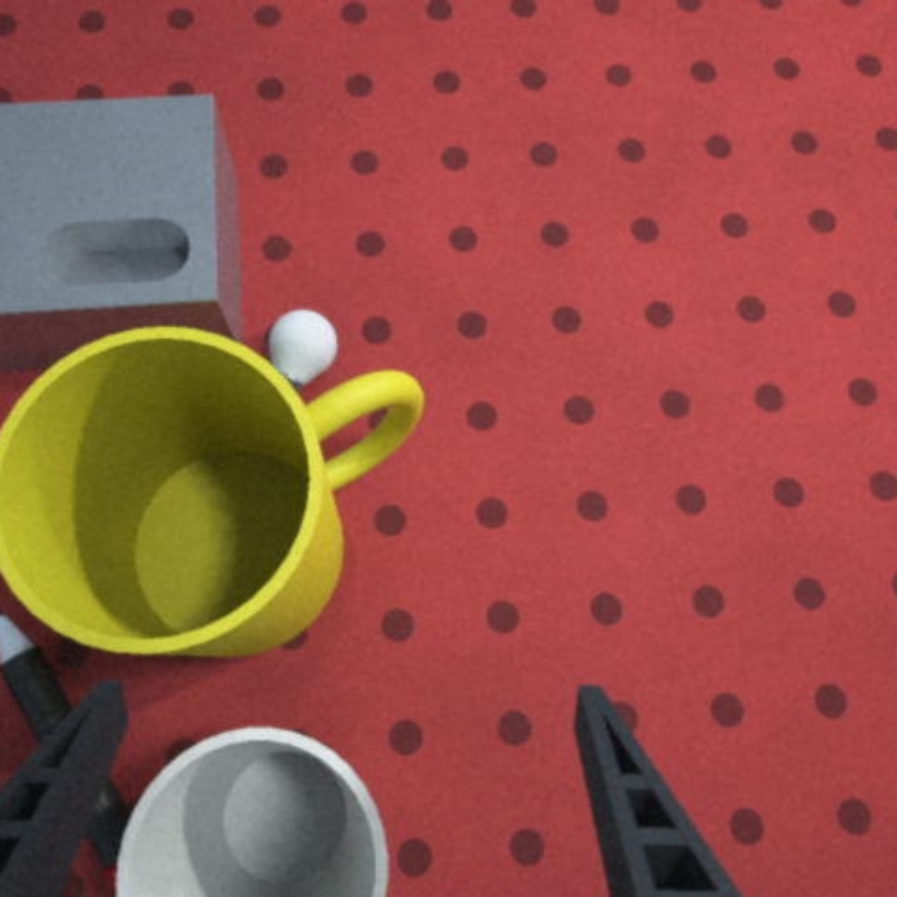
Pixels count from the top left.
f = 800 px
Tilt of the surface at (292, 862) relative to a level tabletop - 0 deg
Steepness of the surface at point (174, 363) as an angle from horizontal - 90 deg
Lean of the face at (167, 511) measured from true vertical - 90 deg
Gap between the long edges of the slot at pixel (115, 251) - 0.9 in
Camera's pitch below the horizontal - 74 deg
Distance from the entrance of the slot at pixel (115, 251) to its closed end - 0.8 in
